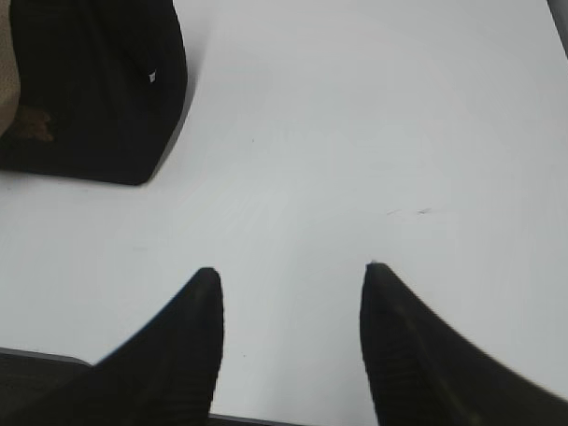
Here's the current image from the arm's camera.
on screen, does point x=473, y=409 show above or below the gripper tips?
below
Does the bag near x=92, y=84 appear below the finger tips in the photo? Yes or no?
no
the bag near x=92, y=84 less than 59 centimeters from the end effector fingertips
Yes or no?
yes
